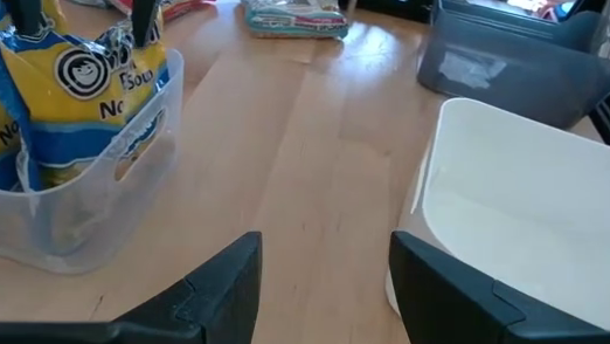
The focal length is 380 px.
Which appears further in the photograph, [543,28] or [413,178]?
[543,28]

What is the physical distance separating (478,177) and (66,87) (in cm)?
28.8

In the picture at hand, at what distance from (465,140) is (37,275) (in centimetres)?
29.8

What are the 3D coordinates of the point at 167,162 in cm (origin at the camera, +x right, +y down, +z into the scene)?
(-10.7, -0.8, 28.9)

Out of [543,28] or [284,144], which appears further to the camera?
[543,28]

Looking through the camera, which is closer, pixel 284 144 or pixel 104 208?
pixel 104 208

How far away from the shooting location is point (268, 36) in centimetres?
44.6

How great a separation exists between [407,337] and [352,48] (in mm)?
350

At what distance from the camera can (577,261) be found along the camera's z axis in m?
0.291

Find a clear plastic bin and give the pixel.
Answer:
(88, 199)

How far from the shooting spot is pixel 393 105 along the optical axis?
40.1cm

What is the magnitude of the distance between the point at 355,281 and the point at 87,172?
17.2 cm

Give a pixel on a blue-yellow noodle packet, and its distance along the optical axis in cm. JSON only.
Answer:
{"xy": [88, 76], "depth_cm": 17.4}

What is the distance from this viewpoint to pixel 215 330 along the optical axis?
6.2 cm

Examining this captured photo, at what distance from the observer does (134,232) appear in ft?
0.796

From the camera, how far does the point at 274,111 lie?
35.7 cm

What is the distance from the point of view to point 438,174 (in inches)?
12.26

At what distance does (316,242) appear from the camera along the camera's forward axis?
0.264 metres

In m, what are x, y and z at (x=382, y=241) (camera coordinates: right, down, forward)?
(0.056, 0.050, 0.276)
